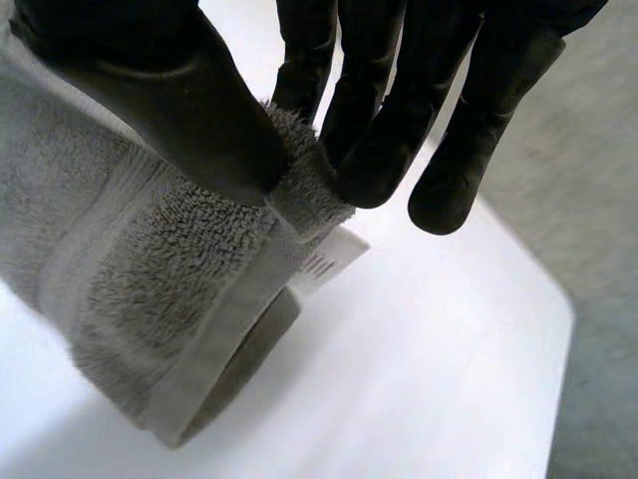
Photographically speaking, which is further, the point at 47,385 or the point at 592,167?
the point at 592,167

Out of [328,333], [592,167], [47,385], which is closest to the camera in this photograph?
[47,385]

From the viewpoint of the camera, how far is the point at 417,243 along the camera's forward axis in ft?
1.701

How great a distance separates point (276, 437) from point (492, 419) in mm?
249

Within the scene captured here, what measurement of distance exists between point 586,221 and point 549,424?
1.008 feet

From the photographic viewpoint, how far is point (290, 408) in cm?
32.7

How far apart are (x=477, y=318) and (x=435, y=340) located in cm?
9.0

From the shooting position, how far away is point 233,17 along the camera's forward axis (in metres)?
0.557

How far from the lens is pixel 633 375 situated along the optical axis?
635mm

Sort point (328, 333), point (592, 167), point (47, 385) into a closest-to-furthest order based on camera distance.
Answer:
point (47, 385), point (328, 333), point (592, 167)

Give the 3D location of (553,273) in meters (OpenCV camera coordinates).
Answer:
(0.394, 0.062, 0.645)

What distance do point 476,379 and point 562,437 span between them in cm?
49.0

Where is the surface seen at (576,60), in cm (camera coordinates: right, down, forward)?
(34.9, -23.4, 51.9)

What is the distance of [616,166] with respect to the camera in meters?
0.540

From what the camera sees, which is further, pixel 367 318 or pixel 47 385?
pixel 367 318

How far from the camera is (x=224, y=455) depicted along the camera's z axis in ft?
0.932

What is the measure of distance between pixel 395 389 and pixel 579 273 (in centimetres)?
42.7

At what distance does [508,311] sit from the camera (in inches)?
21.26

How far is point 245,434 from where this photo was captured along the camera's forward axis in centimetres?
29.8

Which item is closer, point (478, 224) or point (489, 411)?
point (489, 411)

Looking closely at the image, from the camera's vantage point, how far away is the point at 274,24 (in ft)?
1.987

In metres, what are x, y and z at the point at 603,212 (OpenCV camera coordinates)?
(0.422, -0.035, 0.570)

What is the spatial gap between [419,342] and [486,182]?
0.344 m
